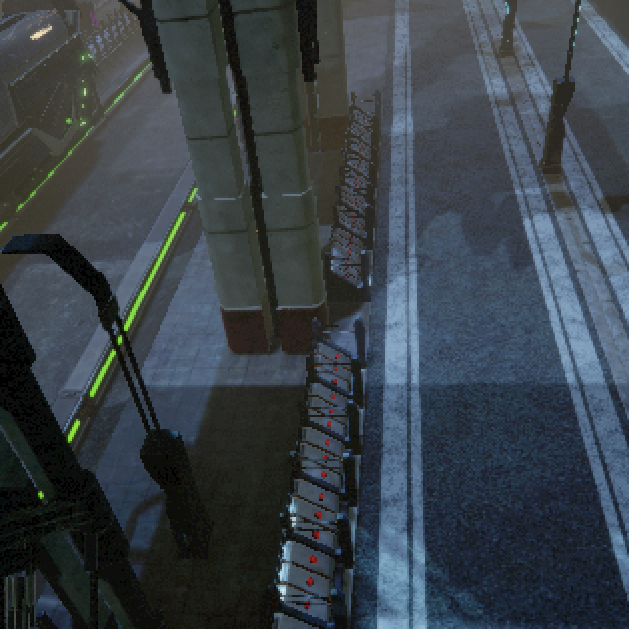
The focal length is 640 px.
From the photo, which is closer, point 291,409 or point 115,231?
point 291,409

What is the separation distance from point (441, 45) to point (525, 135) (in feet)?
36.5

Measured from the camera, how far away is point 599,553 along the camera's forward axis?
9455 mm

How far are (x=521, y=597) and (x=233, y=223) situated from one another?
26.7 ft

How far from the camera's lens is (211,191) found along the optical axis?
12.1 metres

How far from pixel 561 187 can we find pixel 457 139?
4.76 meters

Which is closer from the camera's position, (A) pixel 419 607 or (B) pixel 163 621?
(B) pixel 163 621

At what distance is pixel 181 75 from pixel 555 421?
880 centimetres

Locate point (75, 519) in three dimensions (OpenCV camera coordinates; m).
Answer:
(-2.54, 2.18, 6.42)

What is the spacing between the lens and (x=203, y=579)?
961cm

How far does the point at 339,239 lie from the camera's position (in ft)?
54.5

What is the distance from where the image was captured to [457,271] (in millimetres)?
16160

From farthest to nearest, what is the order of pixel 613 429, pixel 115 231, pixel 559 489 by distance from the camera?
pixel 115 231 → pixel 613 429 → pixel 559 489

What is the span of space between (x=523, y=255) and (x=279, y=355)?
6764mm

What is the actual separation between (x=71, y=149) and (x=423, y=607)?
77.9ft

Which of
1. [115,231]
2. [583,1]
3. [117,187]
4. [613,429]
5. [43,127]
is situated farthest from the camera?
[583,1]

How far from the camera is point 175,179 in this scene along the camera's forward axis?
25.3 m

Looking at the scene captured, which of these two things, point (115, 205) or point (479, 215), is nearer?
point (479, 215)

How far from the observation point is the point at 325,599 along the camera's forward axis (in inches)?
346

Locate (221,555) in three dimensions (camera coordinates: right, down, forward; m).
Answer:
(-1.53, 3.97, 9.95)

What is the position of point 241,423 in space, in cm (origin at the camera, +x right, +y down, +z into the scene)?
(-147, 222, 1246)

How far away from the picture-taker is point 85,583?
8.00 meters

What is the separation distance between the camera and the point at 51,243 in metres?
6.98
